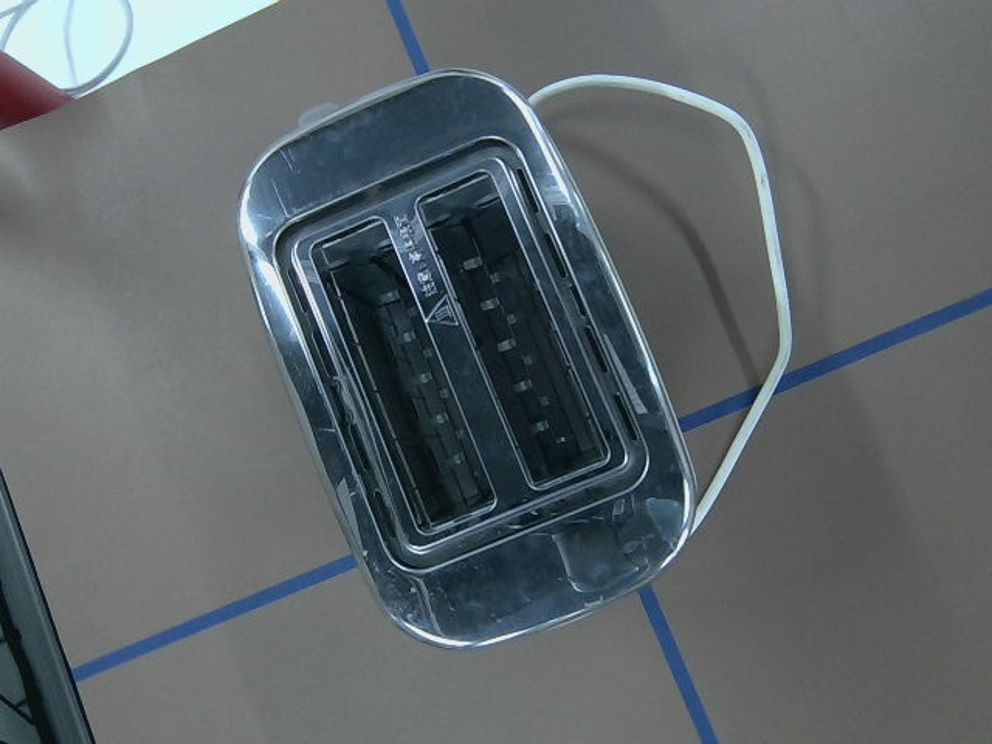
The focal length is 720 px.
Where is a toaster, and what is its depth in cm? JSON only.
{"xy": [467, 420], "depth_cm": 31.3}
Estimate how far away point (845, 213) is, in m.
0.484
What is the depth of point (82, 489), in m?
0.523
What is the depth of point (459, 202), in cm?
34.2
